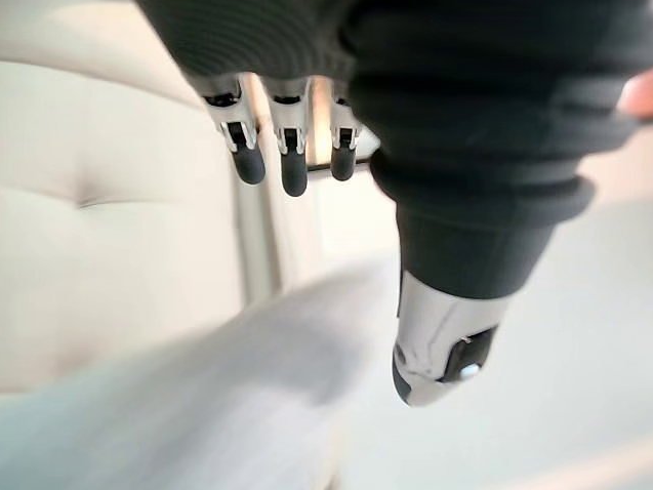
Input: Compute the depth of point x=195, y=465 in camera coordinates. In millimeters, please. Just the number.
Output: 81
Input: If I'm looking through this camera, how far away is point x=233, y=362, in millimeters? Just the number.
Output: 90
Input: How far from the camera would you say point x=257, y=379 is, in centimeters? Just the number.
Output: 9
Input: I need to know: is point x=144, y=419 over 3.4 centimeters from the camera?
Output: Yep.
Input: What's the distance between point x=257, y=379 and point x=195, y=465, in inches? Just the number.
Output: 1
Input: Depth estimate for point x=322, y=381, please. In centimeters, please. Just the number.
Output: 10
